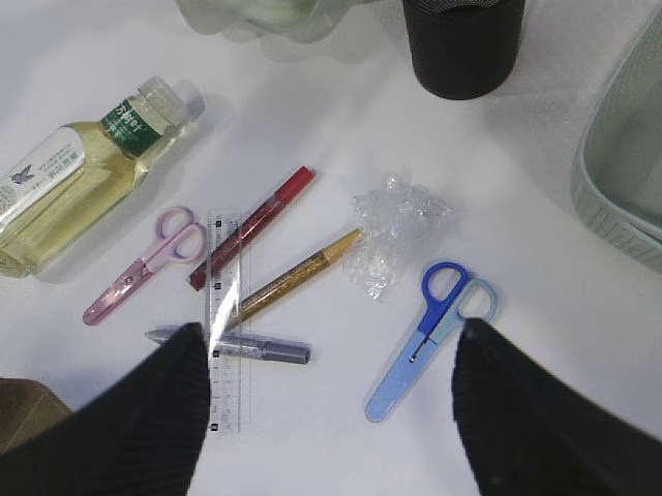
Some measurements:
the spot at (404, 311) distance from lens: 14.3 inches
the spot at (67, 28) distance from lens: 20.7 inches
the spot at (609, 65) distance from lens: 14.7 inches
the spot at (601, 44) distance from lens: 14.9 inches
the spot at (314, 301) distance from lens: 15.1 inches
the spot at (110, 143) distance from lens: 16.3 inches
